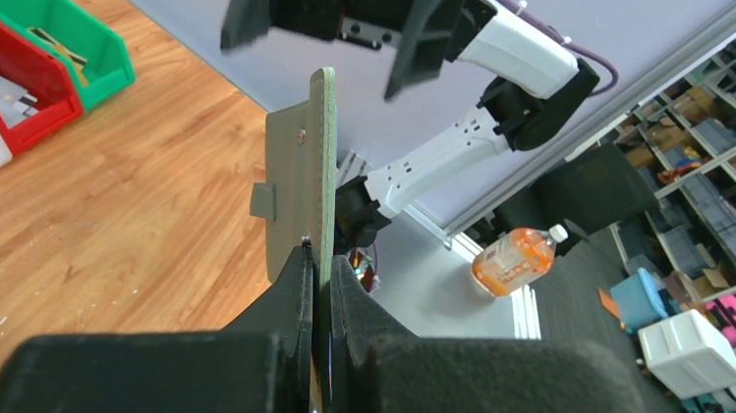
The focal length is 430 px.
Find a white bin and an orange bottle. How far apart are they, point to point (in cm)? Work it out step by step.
White bin: pixel (688, 352), depth: about 280.2 cm
Orange bottle: pixel (517, 259), depth: about 85.8 cm
Gap in the image plane: about 221.1 cm
Depth gap = 280.2 - 85.8 = 194.4 cm
Total distance = sqrt(gap in the image plane^2 + depth gap^2) = sqrt(221.1^2 + 194.4^2) = 294.4 cm
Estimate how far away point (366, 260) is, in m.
0.76
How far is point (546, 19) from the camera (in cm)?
70.1
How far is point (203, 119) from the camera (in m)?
0.74
